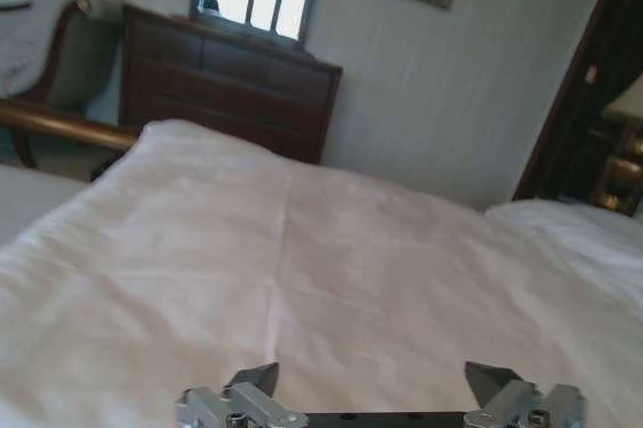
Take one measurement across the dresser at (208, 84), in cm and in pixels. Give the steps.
True size: about 113.4 cm
Endpoints: (123, 65), (331, 113)
Size in the image = sqrt((331 - 123)^2 + (113 - 65)^2) = 213 px
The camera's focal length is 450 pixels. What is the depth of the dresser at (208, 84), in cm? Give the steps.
Distance = focal length * true size / size in the image = 450 * 113.4 / 213 = 239.6 cm
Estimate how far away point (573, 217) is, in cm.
129.7
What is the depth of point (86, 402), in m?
0.311
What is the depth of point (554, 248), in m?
1.137
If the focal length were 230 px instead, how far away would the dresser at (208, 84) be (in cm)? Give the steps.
Distance = focal length * true size / size in the image = 230 * 113.4 / 213 = 122.5 cm
